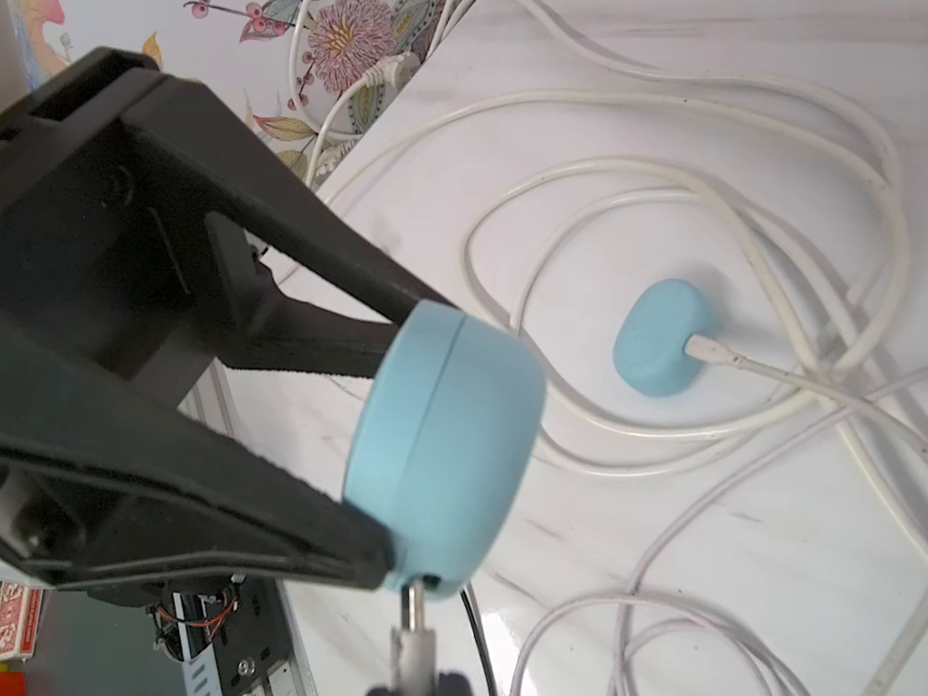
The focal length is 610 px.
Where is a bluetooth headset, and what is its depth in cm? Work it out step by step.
Location: (445, 444)
Edges: (386, 587), (489, 325)
Size in pixels = √((489 - 386)² + (587 - 325)²) = 282 px
Physical size ≈ 4.2 cm
Depth = focal length · physical size / size in pixels = 610 · 4.2 / 282 = 9.1 cm
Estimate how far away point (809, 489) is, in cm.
28.1
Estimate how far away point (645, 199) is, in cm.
37.9
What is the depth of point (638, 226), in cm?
37.8
